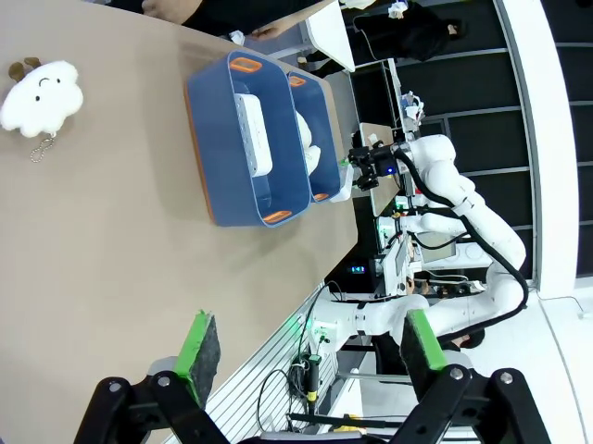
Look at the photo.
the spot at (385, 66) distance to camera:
158 inches.
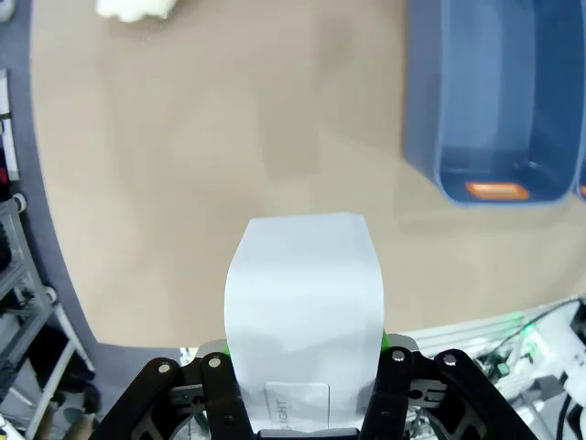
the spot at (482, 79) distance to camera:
12 inches.
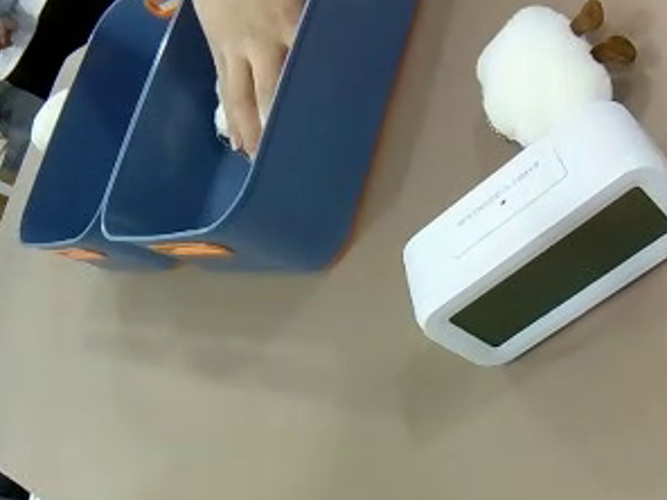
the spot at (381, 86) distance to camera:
22 inches.
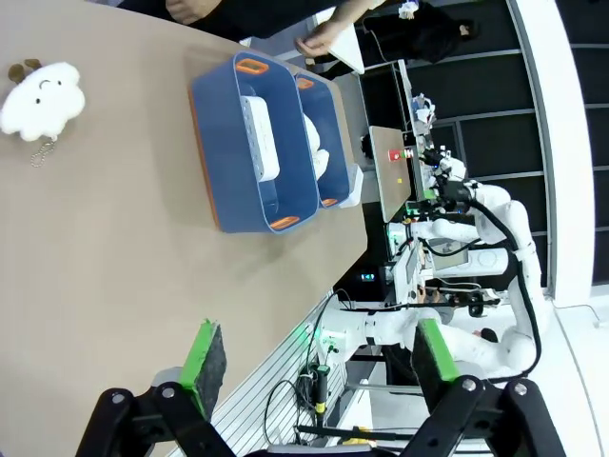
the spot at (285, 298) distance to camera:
27 inches.
